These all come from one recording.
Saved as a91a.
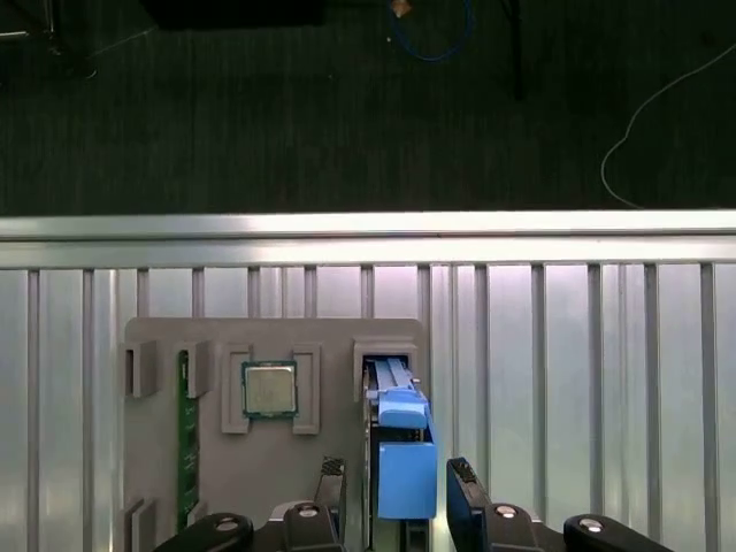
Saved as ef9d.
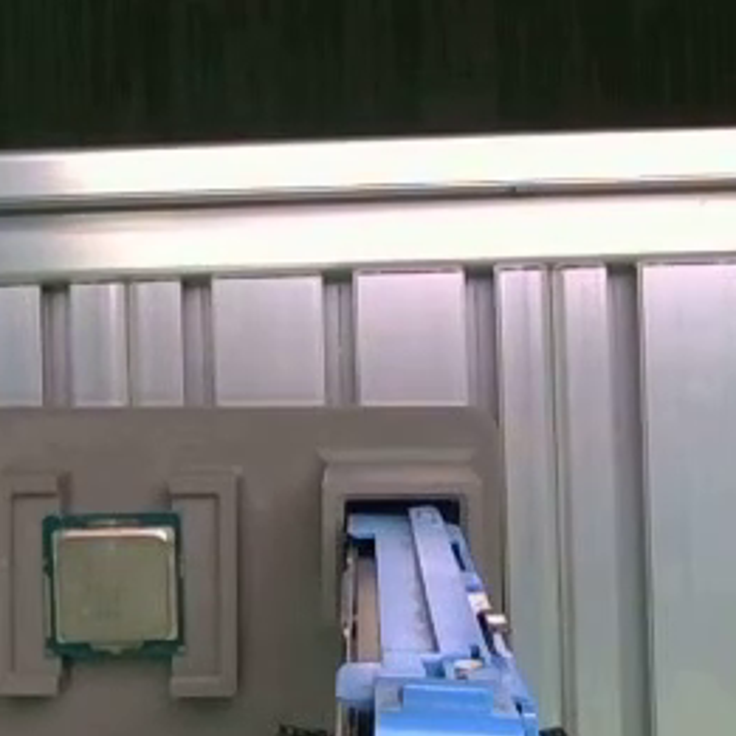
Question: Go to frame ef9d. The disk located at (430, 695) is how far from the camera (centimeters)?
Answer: It's 14.1 cm away.

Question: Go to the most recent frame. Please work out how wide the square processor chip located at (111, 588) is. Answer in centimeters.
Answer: Somewhere near 3.7 cm.

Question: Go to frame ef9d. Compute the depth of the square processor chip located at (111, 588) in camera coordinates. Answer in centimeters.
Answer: Close to 29.1 cm.

